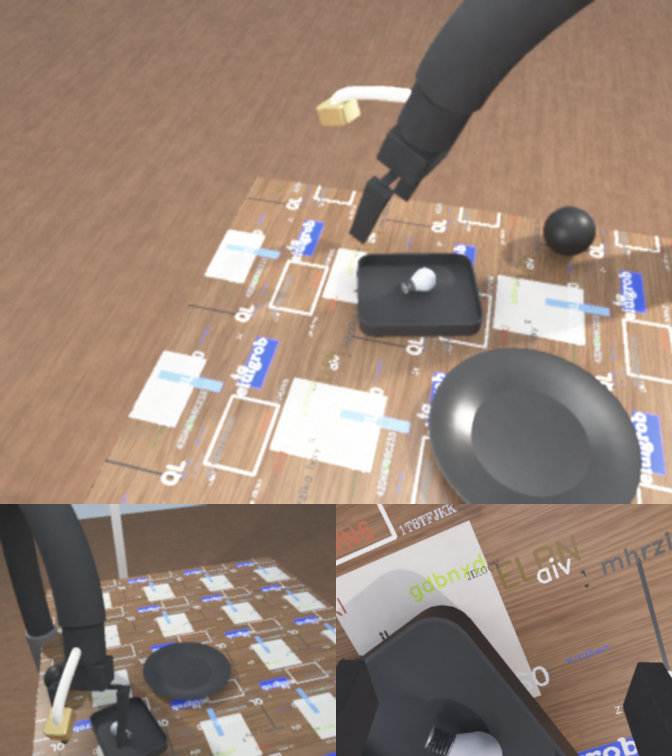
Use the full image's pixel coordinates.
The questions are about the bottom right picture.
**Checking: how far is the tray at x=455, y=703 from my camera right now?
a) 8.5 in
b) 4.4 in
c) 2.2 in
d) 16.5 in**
a

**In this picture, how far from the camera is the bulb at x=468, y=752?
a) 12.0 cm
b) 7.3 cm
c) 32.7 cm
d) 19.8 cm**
d

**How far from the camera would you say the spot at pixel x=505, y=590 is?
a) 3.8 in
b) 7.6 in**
b

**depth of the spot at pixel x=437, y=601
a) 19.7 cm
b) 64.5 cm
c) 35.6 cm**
a

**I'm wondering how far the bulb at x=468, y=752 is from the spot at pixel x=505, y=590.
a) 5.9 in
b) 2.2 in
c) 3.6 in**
c

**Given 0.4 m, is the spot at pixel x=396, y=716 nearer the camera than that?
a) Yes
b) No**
a

